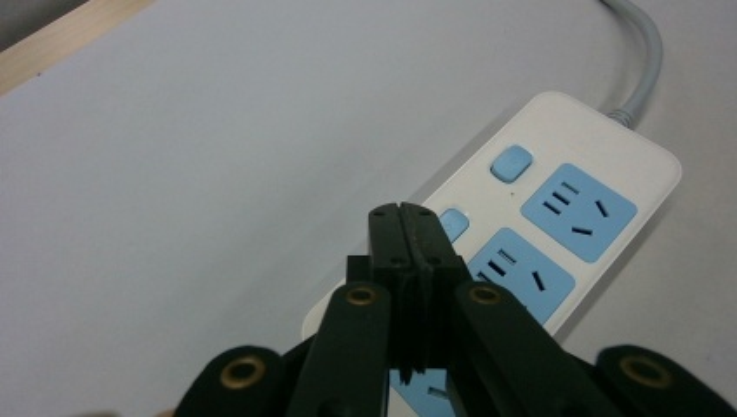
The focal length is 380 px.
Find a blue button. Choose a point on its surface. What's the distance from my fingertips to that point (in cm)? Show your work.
Where the fingertips would meet: at (400, 233), depth ≈ 11.4 cm
Blue button: at (508, 160), depth ≈ 16.9 cm
Ahead = object depth − fingertip depth = 16.9 − 11.4 = 5.5 cm
Right of the fingertips ≈ 5.3 cm
Down from the fingertips ≈ -2.9 cm
Total distance = √(ahead² + right² + down²) = √(5.5² + 5.3² + (-2.9)²) = 8.2 cm
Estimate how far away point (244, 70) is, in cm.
25.6
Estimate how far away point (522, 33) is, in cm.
24.5
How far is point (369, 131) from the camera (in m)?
0.222
